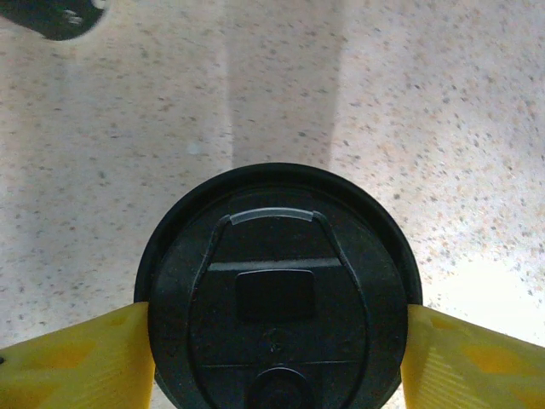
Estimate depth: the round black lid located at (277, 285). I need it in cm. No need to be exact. Approximately 9 centimeters.
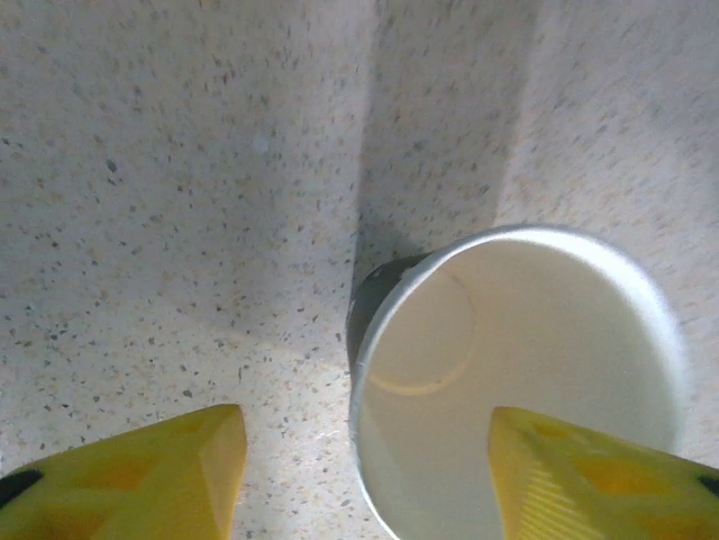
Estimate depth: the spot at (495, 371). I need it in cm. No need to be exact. Approximately 19 centimeters.
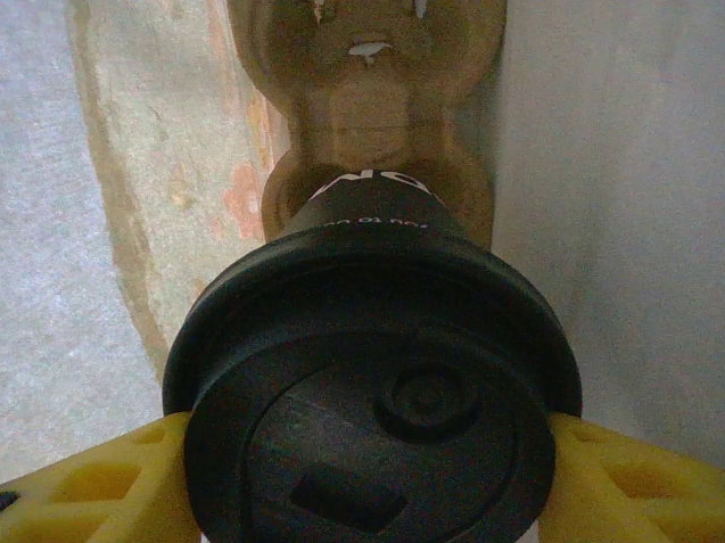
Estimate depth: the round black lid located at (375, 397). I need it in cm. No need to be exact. Approximately 7 centimeters.
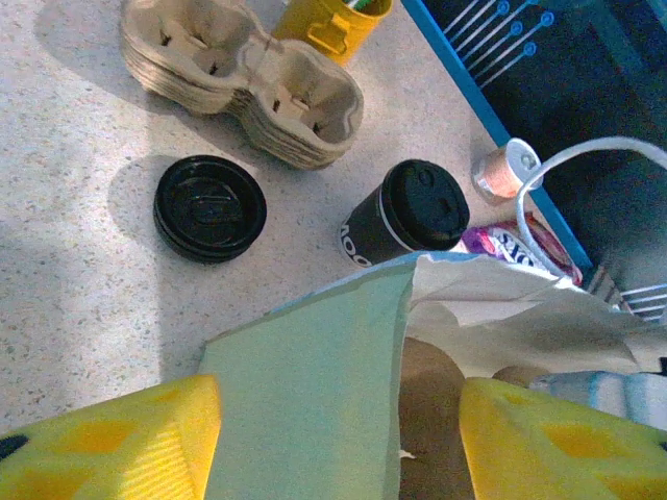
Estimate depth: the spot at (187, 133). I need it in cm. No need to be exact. Approximately 38 centimeters.
